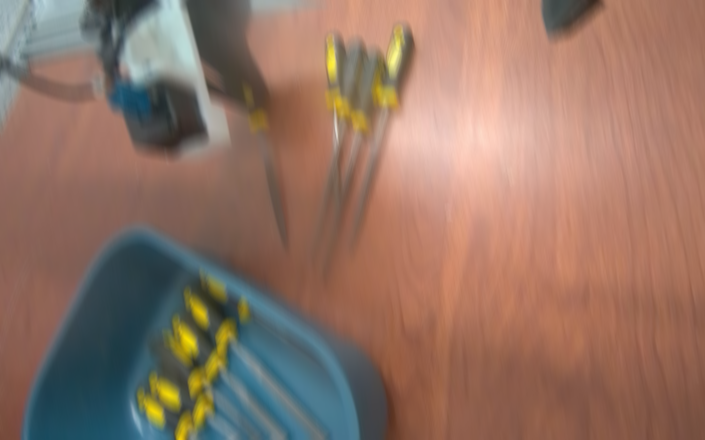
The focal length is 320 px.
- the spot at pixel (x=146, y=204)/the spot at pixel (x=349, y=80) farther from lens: The spot at pixel (x=146, y=204)
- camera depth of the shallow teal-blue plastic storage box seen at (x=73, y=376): 26.5 cm
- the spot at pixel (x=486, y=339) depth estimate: 18.8 cm
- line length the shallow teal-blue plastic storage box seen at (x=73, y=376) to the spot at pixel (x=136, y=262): 8.3 cm
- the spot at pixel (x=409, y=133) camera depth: 24.4 cm
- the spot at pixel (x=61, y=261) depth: 42.7 cm
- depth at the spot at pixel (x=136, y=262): 28.1 cm
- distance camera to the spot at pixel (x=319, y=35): 31.6 cm
